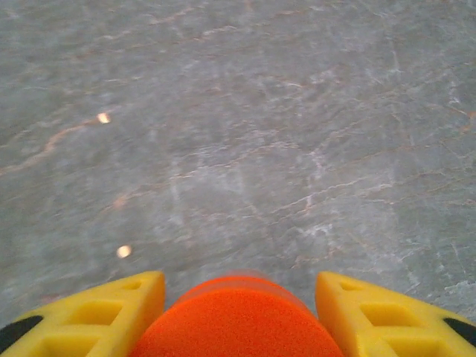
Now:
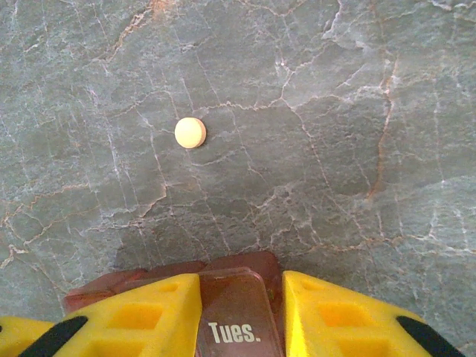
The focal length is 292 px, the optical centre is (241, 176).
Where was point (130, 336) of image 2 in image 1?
on the gripper
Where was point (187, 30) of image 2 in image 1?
[125, 214]
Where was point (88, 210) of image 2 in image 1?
[74, 286]
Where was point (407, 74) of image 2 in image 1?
[192, 233]
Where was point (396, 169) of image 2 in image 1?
[191, 262]
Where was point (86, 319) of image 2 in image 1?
on the gripper
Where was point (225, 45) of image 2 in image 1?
[138, 220]
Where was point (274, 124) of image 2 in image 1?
[154, 248]
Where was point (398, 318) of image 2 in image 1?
on the gripper
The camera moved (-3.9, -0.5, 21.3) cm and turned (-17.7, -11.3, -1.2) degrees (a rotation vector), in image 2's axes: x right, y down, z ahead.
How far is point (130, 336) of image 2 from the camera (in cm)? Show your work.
In image 1: it moves with the camera, so can't triangulate
Depth by eye ≈ 5.7 cm
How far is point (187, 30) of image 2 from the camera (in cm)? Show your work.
In image 1: (125, 214)
Lens distortion: small
Without the rotation = (125, 214) rotated by (17.7, 11.3, 1.2) degrees = (187, 121)
Parallax in y = 121 - 30 = 91 px
Pixels from centre = 121 - 176 = -55 px
Depth = (focal length * move down - pixels from centre * move ahead) / parallax = (292 * (-0.5) - (-55) * 21.3) / 91 = (-146 - (-1171.5)) / 91 = 1025.5 / 91 = 11.3 cm
